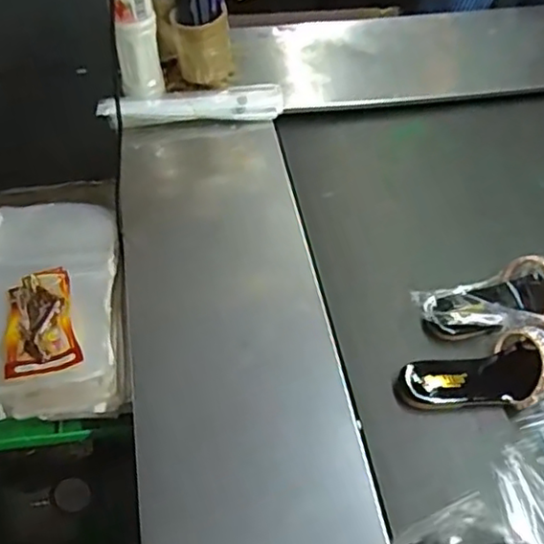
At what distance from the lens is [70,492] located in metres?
1.031

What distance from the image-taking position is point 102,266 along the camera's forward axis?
2.718ft

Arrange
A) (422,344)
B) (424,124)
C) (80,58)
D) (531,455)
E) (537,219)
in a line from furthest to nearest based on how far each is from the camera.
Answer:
(80,58) → (424,124) → (537,219) → (422,344) → (531,455)

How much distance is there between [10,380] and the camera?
707mm

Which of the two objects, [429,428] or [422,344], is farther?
[422,344]

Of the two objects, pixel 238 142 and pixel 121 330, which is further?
pixel 238 142

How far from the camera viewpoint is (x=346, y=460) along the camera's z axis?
0.652 meters

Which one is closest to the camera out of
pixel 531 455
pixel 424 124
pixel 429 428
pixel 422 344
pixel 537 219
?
pixel 531 455

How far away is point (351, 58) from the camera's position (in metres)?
1.105

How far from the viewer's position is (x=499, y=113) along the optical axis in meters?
1.080

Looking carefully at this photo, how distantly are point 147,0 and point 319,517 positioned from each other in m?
0.726

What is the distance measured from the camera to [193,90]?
3.267 feet

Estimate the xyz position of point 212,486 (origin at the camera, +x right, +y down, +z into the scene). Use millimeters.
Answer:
(-64, 230, 651)

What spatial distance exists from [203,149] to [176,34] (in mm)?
164

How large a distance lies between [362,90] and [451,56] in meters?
0.170

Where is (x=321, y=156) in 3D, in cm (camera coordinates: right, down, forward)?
(7.4, -17.3, 97.7)

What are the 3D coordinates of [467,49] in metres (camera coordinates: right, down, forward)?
(0.331, -0.373, 1.117)

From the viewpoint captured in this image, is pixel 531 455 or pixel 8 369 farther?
pixel 8 369

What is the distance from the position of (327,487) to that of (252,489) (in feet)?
0.260

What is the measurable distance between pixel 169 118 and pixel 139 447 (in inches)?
20.10

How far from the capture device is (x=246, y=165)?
101.0 cm

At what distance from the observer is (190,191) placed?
1.008 metres

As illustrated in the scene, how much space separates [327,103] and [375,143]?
109 millimetres
